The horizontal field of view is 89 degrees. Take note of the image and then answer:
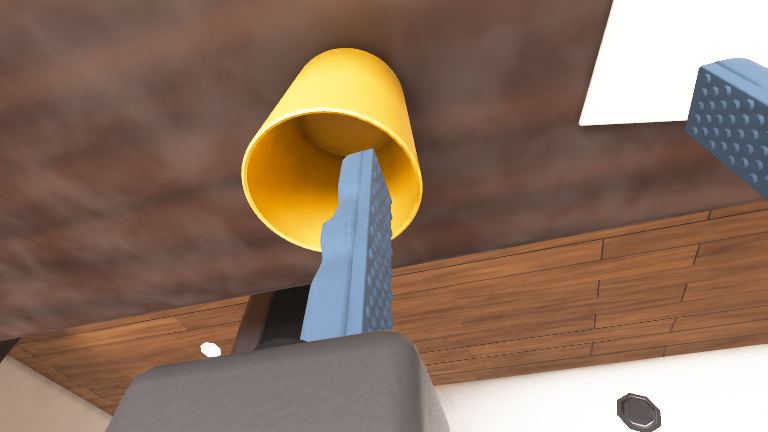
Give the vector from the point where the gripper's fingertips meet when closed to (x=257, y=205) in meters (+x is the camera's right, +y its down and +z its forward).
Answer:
(-0.052, 0.011, 0.023)

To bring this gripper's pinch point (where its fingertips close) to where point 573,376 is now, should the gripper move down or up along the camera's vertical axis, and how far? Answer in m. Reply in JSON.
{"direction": "down", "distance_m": 0.036}

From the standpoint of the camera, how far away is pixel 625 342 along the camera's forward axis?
1720 mm

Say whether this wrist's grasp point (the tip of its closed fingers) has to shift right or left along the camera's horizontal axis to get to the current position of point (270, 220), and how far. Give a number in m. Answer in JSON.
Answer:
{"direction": "left", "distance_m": 0.048}

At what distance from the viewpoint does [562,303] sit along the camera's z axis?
5.075 feet

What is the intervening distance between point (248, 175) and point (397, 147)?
0.268ft

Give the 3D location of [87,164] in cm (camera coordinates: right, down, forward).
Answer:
(-18.4, -3.2, 24.2)

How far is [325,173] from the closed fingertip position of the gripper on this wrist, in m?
0.080

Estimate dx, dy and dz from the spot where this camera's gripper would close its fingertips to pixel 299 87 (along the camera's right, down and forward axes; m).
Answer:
(-0.034, -0.036, 0.019)

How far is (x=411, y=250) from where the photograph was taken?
0.287 meters

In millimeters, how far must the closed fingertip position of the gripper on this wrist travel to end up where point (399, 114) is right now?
33

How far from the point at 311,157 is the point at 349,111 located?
0.085 meters

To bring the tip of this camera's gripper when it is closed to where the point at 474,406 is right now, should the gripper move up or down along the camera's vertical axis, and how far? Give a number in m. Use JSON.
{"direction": "down", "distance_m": 0.039}

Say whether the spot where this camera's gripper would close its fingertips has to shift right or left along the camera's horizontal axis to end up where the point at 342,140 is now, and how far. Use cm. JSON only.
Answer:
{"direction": "left", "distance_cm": 2.3}

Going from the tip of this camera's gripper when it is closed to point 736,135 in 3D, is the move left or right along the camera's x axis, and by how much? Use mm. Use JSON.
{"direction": "right", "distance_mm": 91}

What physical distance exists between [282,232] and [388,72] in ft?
0.301

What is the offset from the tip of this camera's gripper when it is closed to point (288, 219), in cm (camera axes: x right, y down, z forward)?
(-4.3, 1.7, 3.9)

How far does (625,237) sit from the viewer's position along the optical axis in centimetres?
131.1

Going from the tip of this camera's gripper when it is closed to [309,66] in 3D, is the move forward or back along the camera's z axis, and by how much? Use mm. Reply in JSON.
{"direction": "forward", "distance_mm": 46}

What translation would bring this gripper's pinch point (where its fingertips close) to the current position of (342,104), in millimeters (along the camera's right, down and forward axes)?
(-14, -23, -3)
